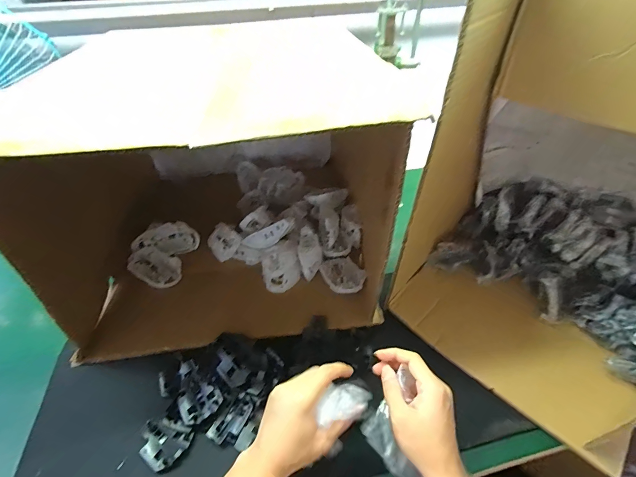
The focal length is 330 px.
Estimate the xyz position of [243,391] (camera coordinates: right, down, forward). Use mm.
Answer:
(-102, 210, 447)

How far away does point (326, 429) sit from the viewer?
0.351 meters

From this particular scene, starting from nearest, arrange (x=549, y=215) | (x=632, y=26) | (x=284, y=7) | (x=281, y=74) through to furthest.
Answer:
1. (x=632, y=26)
2. (x=549, y=215)
3. (x=284, y=7)
4. (x=281, y=74)

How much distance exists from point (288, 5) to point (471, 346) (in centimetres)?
92.3

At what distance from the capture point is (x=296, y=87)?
3.304 ft

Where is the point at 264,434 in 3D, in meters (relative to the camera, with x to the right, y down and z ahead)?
(-0.059, 0.215, 0.357)

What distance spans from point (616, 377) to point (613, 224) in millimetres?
242

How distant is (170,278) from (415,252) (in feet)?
1.514

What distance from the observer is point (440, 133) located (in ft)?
1.114

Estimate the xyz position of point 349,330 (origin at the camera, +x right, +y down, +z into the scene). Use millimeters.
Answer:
(51, 149, 528)

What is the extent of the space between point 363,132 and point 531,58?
49.8cm

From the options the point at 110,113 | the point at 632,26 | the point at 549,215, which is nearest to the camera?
the point at 632,26

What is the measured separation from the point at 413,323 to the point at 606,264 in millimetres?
323

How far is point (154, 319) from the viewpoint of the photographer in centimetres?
63.6

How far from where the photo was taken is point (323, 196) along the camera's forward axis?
0.696 meters

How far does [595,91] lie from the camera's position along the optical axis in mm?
364

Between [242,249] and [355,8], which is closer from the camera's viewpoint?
[242,249]

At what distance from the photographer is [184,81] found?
0.795 meters

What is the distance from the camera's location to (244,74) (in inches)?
35.26

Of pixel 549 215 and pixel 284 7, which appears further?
pixel 284 7

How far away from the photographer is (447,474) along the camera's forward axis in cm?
32.0

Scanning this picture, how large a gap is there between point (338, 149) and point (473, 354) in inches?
24.21

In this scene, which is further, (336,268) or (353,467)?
(336,268)
